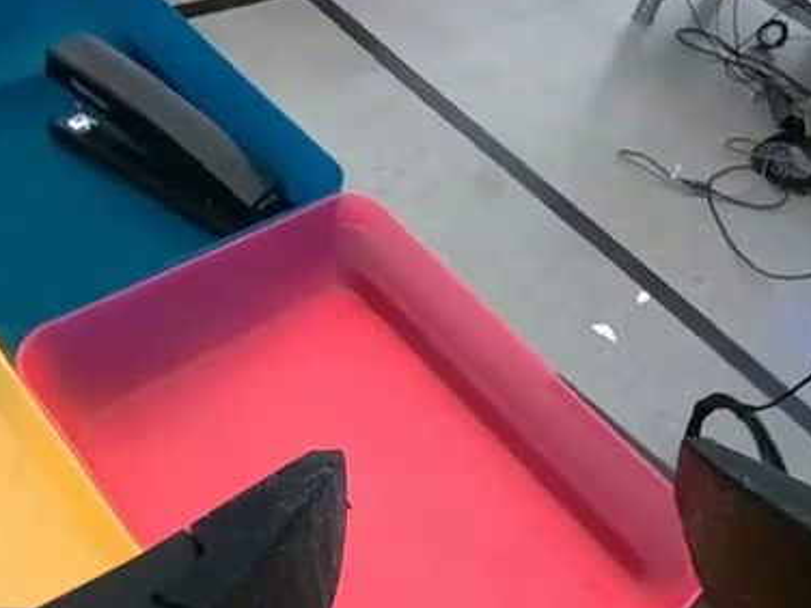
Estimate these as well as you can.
Question: What's the distance from the claw tips to the black stapler located at (160,126), in mm?
Answer: 347

Question: to reach the pink bin located at (397,410) do the jaws go right? Answer yes or no.
Answer: no

Question: The pink bin located at (397,410) — how far ahead of the fingertips along the approach axis, in mm?
Answer: 241

